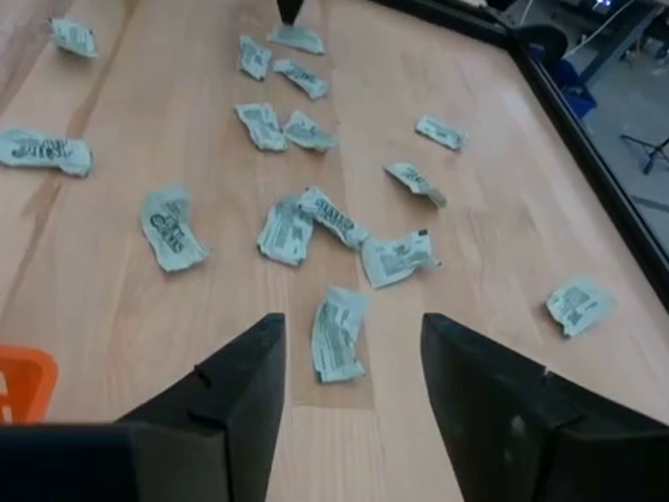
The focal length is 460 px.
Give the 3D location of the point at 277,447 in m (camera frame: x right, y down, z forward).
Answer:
(-0.027, 0.094, 0.216)

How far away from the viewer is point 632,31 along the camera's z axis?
8.684ft

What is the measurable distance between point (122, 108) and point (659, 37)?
4945mm

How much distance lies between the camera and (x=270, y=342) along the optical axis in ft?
0.282

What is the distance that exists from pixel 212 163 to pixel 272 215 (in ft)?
0.196

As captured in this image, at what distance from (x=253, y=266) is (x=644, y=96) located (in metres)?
4.450

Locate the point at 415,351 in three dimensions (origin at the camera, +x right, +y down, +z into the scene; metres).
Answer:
(0.049, 0.062, 0.284)

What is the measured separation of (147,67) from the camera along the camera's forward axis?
35.5 cm

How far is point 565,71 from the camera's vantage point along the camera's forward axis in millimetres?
2782

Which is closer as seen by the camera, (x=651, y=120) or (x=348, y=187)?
(x=348, y=187)

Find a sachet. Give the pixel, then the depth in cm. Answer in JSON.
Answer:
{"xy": [338, 335], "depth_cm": 25.9}

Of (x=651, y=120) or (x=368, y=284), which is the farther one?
(x=651, y=120)

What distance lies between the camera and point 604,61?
2782mm

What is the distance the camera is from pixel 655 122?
3.461 meters

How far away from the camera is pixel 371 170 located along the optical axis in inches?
15.02

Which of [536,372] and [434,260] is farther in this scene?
[434,260]

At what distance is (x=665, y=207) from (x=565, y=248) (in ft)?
9.045

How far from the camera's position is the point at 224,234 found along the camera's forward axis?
0.283 metres
